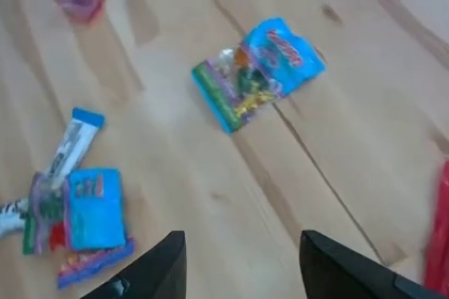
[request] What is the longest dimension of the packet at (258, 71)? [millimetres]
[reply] close to 95 mm
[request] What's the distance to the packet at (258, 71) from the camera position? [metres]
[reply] Maybe 0.289 m.
